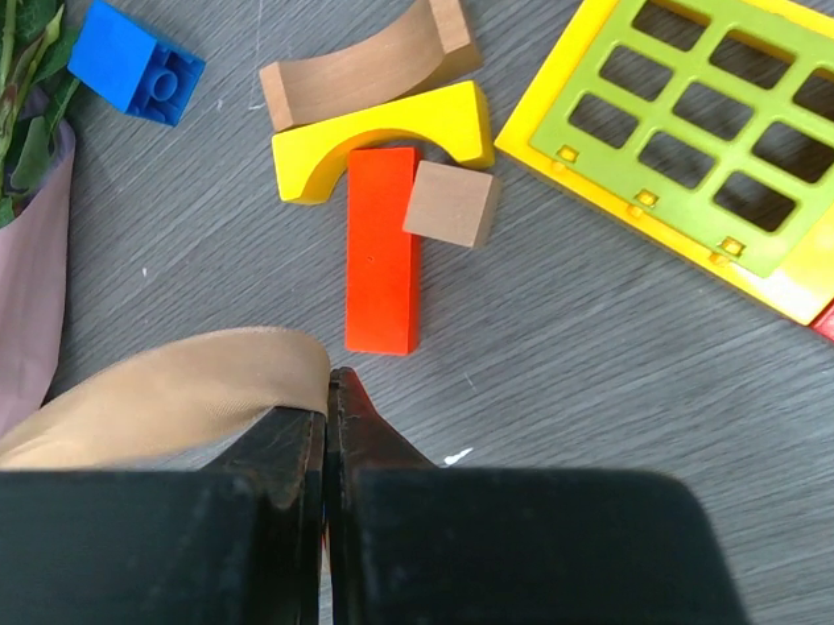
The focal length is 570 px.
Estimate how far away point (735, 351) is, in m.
0.180
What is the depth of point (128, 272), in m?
0.279
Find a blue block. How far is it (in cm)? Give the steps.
Location: (128, 63)
Endpoints: (110, 103), (152, 33)
Size in pixels = sqrt((152 - 110)^2 + (103 - 33)^2) = 82 px
Real size: about 3.3 cm
Depth = focal length * real size / size in pixels = 570 * 3.3 / 82 = 22.9 cm
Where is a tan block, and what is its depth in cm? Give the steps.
Location: (454, 197)
Endpoints: (444, 240), (461, 168)
Size in pixels = sqrt((461 - 444)^2 + (240 - 168)^2) = 74 px
Real size: about 2.4 cm
Depth = focal length * real size / size in pixels = 570 * 2.4 / 74 = 18.5 cm
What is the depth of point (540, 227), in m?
0.199
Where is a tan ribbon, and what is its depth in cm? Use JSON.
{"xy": [186, 393], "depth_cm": 12.3}
